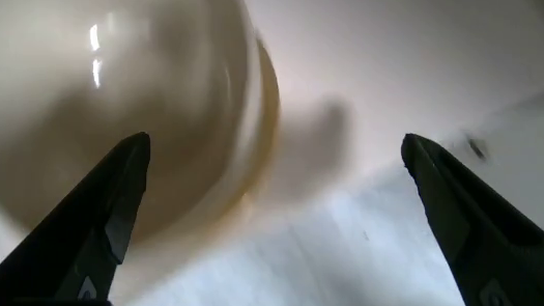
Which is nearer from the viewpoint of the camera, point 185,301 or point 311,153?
point 311,153

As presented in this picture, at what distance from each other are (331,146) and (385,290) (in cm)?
48.8

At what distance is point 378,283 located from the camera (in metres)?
0.589

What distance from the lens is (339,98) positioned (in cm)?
18.9

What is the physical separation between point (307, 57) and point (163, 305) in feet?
2.165

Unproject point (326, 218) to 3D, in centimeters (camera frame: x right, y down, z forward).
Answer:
(9.6, 11.6, 61.2)

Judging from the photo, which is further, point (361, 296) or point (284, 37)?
point (361, 296)

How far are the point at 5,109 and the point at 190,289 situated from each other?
0.592 m

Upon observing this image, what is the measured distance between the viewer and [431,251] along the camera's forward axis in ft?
1.874

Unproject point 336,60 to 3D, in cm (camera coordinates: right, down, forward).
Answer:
(3.5, -5.1, 19.0)

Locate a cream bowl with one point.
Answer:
(99,100)

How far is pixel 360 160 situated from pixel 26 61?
17.7 centimetres

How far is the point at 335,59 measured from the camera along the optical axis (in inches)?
7.50

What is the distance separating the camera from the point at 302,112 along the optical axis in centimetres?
19.3

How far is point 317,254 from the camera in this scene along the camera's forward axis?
2.016 feet

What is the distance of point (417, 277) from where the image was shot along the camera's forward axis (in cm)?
57.4

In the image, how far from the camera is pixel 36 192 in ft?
0.542
